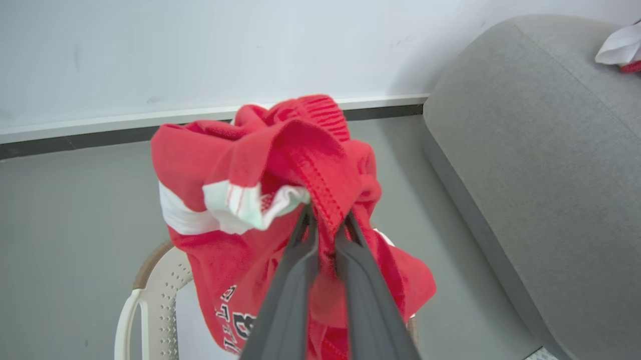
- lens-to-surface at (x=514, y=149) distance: 14.3 in
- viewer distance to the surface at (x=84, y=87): 15.6 in
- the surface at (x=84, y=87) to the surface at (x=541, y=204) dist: 29.5 in
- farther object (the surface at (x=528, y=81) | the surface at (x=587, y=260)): the surface at (x=528, y=81)
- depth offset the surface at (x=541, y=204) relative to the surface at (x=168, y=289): 1.8 in
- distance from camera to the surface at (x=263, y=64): 18.1 in
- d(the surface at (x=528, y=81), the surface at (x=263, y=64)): 17.1 in
